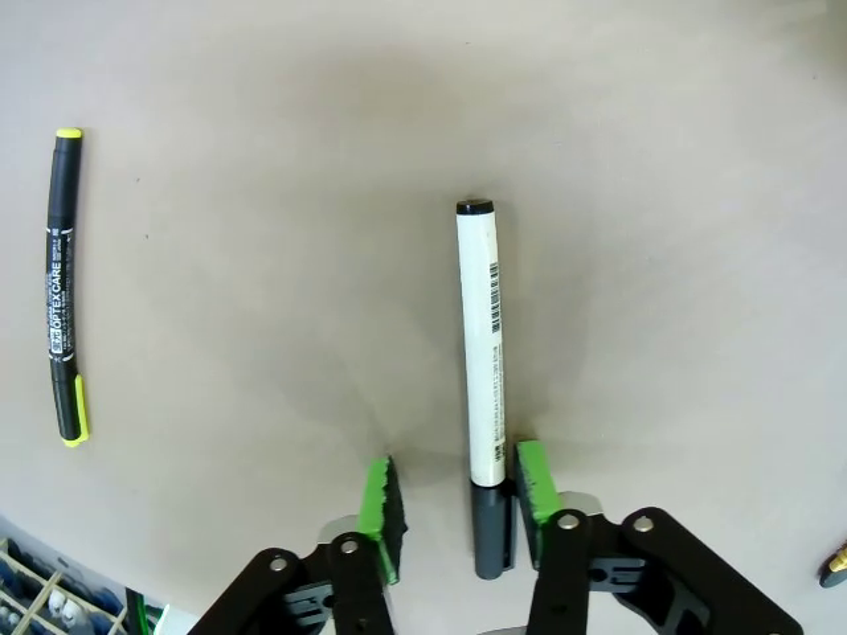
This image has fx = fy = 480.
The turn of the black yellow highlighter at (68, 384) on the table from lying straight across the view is 75 degrees.
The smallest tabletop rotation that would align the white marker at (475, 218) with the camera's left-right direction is 83 degrees.
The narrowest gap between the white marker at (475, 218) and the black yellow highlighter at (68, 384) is 12.3 centimeters.
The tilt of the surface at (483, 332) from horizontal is 7 degrees.
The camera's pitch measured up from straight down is 23 degrees.
